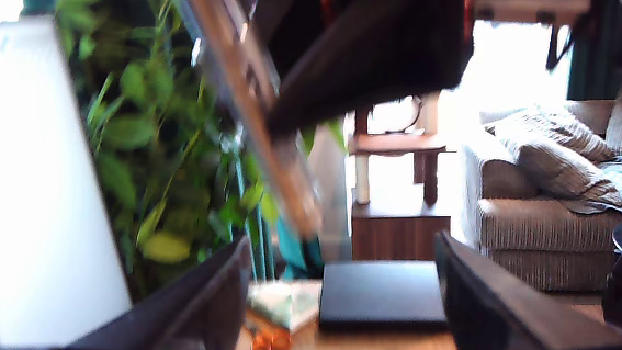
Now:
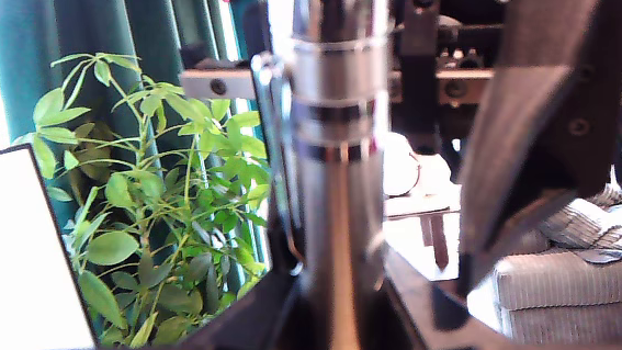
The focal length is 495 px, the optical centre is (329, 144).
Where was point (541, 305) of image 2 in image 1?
[520, 247]
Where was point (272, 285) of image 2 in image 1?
on the gripper
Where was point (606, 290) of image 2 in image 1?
[585, 239]
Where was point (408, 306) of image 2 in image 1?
moved
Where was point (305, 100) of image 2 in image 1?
moved
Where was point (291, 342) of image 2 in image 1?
on the gripper
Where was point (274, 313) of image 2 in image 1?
on the gripper
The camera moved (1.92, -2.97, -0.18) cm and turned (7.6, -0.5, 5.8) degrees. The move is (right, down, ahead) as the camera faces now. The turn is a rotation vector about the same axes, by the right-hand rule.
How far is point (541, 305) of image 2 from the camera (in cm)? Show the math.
Same point in image 1: (520, 247)
Lens distortion: small
Without the rotation = (520, 247) rotated by (-7.6, 0.5, -5.8) degrees = (545, 297)
Parallax in y = 297 - 305 = -8 px, too small to triangulate
Depth by eye ≈ 203.6 cm
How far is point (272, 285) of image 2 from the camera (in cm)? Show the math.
Same point in image 1: it moves with the camera, so can't triangulate
Depth by eye ≈ 10.1 cm
